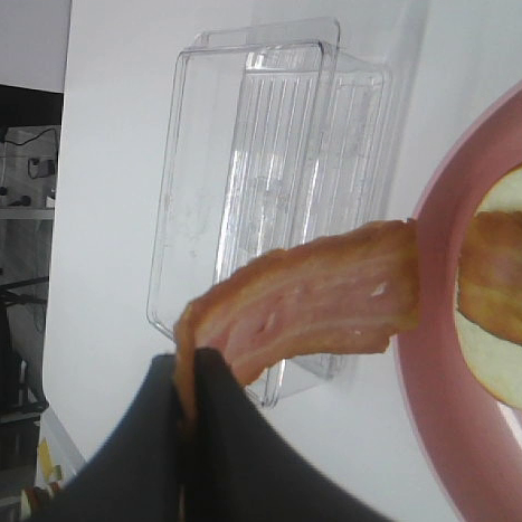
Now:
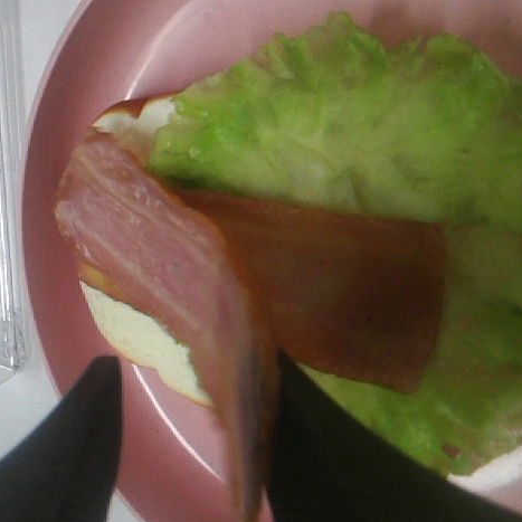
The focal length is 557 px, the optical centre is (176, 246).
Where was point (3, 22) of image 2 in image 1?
[396, 71]
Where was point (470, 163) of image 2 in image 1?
out of view
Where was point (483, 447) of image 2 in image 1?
out of view
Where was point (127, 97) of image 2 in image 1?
out of view
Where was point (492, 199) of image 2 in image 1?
out of view
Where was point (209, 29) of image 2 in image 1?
out of view
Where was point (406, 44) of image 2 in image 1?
out of view
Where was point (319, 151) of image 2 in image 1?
out of view
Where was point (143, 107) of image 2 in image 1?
out of view
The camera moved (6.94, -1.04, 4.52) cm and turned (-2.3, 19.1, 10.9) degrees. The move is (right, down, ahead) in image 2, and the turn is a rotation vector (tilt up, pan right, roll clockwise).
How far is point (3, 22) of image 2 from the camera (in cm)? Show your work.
In image 1: (396, 71)
Lens distortion: small
Corrected for the turn = (396, 71) rotated by (2.3, -19.1, -10.9) degrees = (166, 38)
Shift in x = 166 - 3 = 163 px
Pixels from centre = 166 - 176 = -10 px
Depth = (focal length * move right - pixels from centre * move ahead) / shift = (557 * 6.94 - (-10) * 4.52) / 163 = (3865.58 - (-45.2)) / 163 = 3910.78 / 163 = 24.0 cm
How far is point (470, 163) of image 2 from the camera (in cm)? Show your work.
In image 1: out of view, so can't triangulate
Estimated depth: about 12.0 cm
